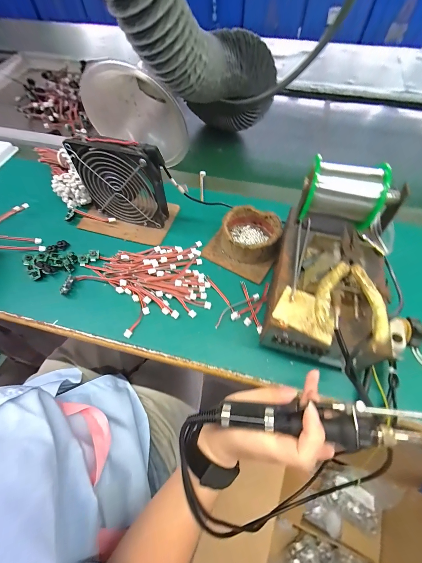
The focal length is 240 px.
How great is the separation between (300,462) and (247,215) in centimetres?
30.9

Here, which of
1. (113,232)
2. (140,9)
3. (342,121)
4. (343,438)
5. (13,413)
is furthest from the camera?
(342,121)

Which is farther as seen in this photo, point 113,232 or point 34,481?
point 113,232

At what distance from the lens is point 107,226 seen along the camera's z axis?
389 millimetres

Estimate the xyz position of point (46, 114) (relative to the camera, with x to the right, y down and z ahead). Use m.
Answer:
(-0.371, -0.375, 0.548)

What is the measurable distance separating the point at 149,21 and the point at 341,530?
1.17m

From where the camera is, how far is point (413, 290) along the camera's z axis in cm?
59.1

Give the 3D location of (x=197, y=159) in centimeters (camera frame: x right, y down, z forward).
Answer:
(-3.1, -27.9, 55.8)

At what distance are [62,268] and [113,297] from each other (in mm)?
89

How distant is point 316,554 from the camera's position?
66.0 cm

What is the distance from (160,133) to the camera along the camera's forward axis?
1.672 ft

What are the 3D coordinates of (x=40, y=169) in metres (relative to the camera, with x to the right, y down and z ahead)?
(-0.336, -0.219, 0.474)

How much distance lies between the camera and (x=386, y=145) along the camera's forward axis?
0.62 meters

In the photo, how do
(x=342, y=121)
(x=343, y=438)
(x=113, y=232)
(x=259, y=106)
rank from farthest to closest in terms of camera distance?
(x=342, y=121), (x=259, y=106), (x=113, y=232), (x=343, y=438)

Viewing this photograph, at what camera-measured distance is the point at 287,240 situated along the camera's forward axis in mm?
288

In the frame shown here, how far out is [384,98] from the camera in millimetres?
646

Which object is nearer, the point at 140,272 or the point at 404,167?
the point at 140,272

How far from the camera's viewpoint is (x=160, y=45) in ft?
1.01

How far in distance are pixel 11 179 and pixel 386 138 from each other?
2.867 ft

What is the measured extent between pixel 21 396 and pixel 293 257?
346 millimetres

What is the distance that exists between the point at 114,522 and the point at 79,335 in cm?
21.8

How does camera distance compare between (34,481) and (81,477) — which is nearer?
(34,481)

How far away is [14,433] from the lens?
0.22 m
